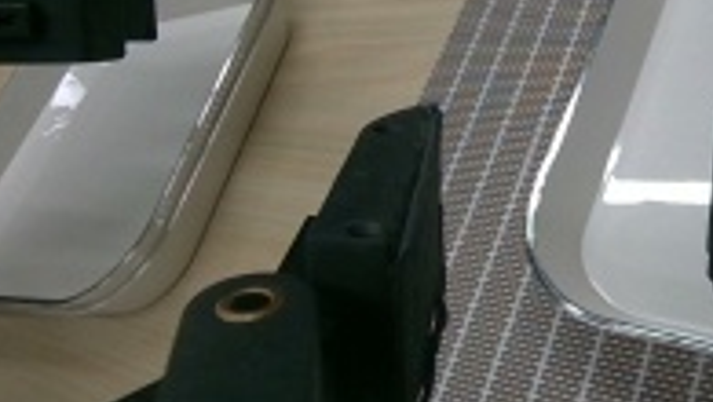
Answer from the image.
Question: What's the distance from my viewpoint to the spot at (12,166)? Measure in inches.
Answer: 15

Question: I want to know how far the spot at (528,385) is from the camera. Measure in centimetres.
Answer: 20

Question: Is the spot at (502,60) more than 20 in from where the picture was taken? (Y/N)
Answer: N

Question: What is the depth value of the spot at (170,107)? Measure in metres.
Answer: 0.35

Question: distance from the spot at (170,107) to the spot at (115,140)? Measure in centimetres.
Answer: 3

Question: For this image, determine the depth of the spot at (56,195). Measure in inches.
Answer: 14

